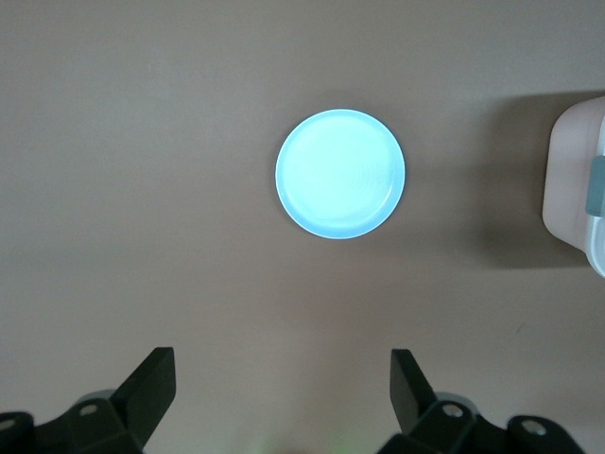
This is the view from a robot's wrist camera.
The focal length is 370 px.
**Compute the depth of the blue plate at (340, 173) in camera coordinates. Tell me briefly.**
21.2 inches, roughly.

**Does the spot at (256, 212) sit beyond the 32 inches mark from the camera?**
No

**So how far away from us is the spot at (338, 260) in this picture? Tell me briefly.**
Maybe 22.8 inches.

